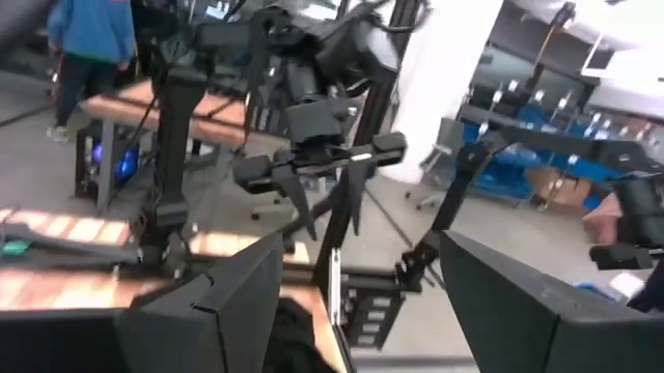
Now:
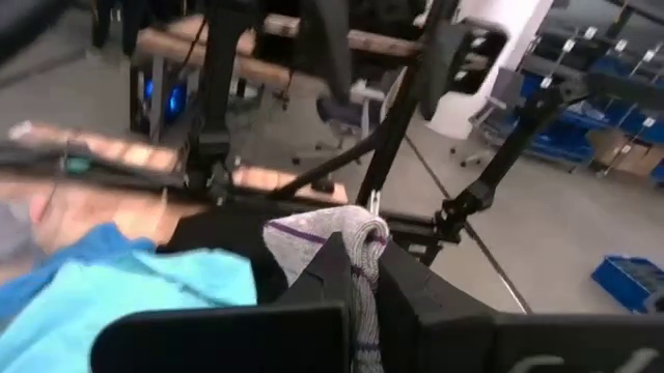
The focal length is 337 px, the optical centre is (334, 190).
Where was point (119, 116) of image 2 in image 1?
[63, 182]
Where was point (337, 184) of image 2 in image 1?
[298, 245]
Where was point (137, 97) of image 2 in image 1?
[84, 161]
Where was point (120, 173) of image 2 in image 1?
[65, 253]
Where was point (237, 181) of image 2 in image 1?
[194, 249]
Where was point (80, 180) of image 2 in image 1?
[18, 265]
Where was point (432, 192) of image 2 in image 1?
[391, 237]
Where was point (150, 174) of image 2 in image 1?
[99, 250]
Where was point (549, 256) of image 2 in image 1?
hidden
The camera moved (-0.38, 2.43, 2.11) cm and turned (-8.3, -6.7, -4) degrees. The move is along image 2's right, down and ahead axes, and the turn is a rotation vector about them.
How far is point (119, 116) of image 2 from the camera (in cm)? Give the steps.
Same point in image 1: (63, 182)
Lens distortion: small
Corrected for the turn = (63, 182) rotated by (8.3, 6.7, 4) degrees = (121, 119)
Shift in y = 119 - 116 = 3 px, too small to triangulate
Depth by eye ≈ 268.3 cm
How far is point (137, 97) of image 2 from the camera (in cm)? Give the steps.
Same point in image 1: (84, 161)
Lens distortion: small
Corrected for the turn = (84, 161) rotated by (8.3, 6.7, 4) degrees = (139, 100)
Shift in y = 100 - 97 = 3 px, too small to triangulate
Depth by eye ≈ 244.6 cm
